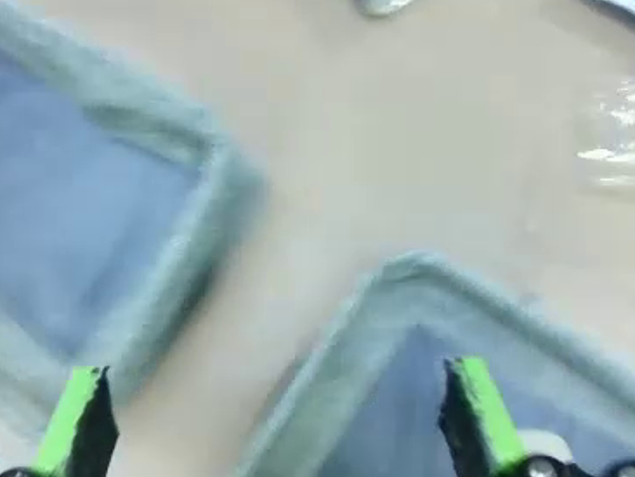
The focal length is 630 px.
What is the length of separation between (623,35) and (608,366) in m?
0.27

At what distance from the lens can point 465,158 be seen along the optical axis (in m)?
0.43

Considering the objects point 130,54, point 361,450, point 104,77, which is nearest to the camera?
point 104,77

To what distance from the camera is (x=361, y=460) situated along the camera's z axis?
39.1 cm

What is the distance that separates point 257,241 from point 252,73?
123mm

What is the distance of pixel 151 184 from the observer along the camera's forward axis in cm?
41.8

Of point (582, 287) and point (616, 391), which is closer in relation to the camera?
point (616, 391)

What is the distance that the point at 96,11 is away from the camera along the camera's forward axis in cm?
44.7

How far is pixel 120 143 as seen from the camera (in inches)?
16.64

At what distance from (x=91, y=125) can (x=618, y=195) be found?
0.39 meters

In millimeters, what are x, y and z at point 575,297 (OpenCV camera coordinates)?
(180, 43, 411)

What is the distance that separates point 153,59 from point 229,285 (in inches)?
6.99

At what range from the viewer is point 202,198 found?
0.32 m

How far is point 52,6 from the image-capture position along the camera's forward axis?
0.45m

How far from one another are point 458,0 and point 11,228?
37.7cm

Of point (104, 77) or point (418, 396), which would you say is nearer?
point (104, 77)

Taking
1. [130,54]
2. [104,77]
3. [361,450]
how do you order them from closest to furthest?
[104,77]
[361,450]
[130,54]

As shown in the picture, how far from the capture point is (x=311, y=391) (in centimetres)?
38.9

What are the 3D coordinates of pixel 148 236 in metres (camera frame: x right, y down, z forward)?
(-0.114, -0.001, 0.413)

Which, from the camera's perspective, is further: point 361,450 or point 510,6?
point 510,6

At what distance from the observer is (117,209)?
417 millimetres

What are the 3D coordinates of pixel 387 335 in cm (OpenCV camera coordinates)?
(4.6, 6.3, 39.9)

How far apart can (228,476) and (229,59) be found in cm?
29.3
